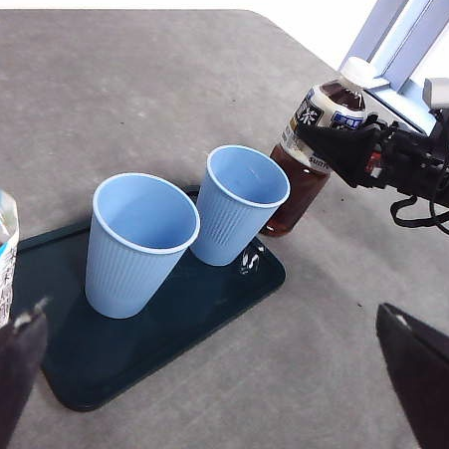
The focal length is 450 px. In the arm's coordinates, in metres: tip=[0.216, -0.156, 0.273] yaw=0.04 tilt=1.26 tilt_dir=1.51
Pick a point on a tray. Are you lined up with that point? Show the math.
Tray: at (98, 354)
Where the gripper would land, going straight down: below the image
Error right in the image ~ -0.027 m
Error up in the image ~ 0.134 m
Image right, in the arm's axes = (cos(yaw), sin(yaw)) = (cos(0.04), sin(0.04)) = (0.999, 0.040)
Image up, in the arm's axes = (-sin(yaw), cos(yaw)) = (-0.040, 0.999)
Move = error right * image right + error up * image up = -0.027 * (0.999, 0.040) + 0.134 * (-0.040, 0.999) = (-0.032, 0.133) m
Target = tip + move = (0.216, -0.156) + (-0.032, 0.133) = (0.184, -0.023) m
Distance to move = sqrt((-0.032)**2 + 0.133**2) = 0.137 m
Lined up (within 0.02 m)? 0.137 >= 0.02, so no
